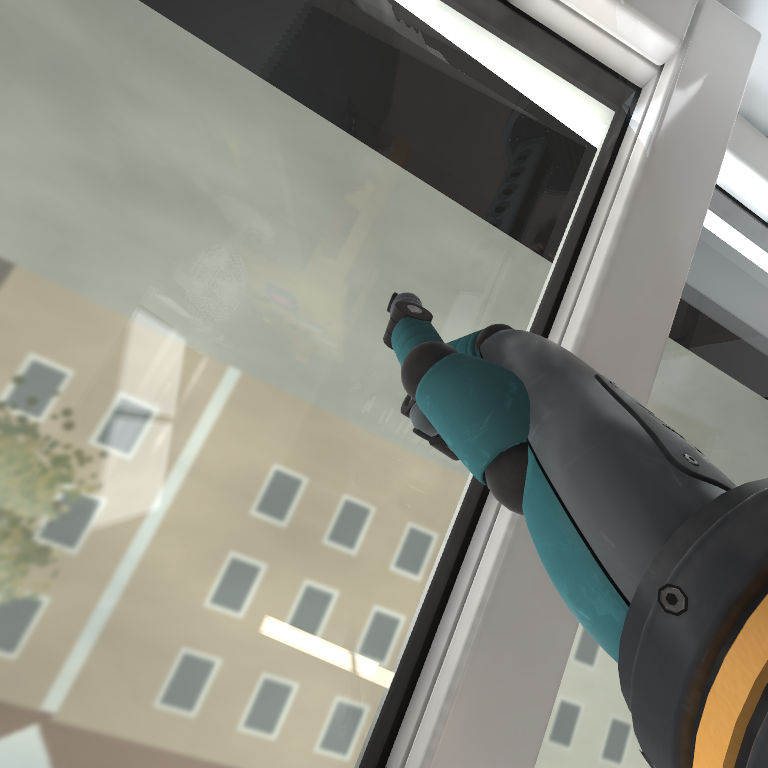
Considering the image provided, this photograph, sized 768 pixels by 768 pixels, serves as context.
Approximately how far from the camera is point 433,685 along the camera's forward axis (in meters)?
0.21

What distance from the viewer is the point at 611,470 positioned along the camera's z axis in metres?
0.07

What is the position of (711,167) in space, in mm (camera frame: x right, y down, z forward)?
(237, -157, 267)

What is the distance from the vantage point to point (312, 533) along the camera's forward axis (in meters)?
1.84

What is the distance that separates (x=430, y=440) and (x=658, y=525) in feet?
0.37

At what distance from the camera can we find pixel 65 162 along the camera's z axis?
170.7 centimetres

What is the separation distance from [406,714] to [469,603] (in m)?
0.08

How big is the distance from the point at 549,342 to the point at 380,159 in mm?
2353

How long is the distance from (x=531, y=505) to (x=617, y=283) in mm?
217

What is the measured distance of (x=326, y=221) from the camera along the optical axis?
1.99 m

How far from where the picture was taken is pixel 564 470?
0.258ft

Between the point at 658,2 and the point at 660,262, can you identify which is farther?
the point at 658,2

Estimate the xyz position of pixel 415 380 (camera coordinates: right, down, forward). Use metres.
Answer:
(0.010, -0.001, 0.121)

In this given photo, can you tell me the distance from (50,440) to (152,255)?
0.94 metres

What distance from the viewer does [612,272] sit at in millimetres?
241

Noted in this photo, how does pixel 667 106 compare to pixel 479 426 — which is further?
pixel 667 106

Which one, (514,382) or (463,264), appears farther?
(463,264)

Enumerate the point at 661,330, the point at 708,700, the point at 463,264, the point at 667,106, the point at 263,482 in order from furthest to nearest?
the point at 463,264 → the point at 263,482 → the point at 667,106 → the point at 661,330 → the point at 708,700

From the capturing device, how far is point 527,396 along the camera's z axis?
0.324ft

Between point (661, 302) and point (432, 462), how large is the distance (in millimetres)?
1849

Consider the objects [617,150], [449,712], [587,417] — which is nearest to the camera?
[587,417]

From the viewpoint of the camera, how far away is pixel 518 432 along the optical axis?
9.3cm

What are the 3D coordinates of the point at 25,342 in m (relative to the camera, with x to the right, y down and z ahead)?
(-1.566, -0.181, 1.610)
